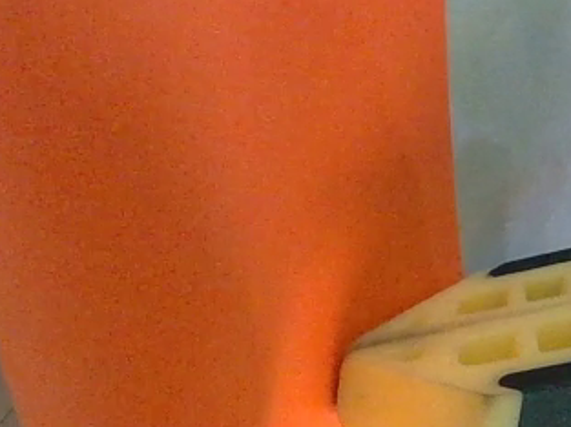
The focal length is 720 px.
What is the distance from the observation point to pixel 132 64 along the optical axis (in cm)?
9.4

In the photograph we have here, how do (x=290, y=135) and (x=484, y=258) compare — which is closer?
(x=290, y=135)

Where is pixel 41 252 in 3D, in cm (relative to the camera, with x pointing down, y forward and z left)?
(0.5, 9.3, 3.0)

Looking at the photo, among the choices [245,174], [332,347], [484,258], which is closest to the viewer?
[245,174]

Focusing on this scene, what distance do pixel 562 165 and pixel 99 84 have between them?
0.12 meters

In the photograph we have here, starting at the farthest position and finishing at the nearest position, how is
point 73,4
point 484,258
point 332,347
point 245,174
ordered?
1. point 484,258
2. point 332,347
3. point 245,174
4. point 73,4

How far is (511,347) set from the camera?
0.12m

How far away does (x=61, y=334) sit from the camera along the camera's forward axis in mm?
98

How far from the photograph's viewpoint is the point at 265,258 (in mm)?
116

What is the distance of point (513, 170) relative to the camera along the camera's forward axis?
15.3cm

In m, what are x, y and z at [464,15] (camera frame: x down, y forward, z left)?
(-0.038, 0.133, -0.034)

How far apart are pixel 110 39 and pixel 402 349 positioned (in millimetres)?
69

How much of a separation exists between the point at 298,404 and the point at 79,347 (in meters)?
0.04

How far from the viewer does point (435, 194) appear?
0.453 ft

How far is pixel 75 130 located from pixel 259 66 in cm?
2.9

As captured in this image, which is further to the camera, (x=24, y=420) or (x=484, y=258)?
(x=484, y=258)

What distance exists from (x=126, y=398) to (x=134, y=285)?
0.056 ft

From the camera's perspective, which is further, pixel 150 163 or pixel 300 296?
pixel 300 296

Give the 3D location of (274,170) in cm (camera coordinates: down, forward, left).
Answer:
(-0.7, 11.3, 0.1)

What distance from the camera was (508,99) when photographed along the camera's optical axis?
147 mm

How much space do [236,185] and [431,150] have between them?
4.4 cm

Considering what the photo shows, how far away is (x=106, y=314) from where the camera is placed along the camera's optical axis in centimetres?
10.1

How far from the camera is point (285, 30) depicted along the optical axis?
0.11 m
